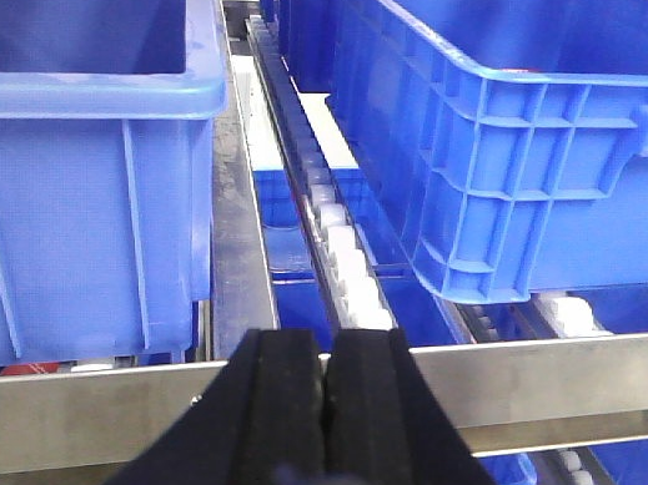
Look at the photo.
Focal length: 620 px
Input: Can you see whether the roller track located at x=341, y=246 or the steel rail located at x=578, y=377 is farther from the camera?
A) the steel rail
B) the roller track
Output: B)
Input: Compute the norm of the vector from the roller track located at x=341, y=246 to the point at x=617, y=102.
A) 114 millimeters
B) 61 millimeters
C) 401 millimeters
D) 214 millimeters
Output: D)
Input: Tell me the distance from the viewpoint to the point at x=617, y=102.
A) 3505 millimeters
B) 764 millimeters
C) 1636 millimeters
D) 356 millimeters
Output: D)
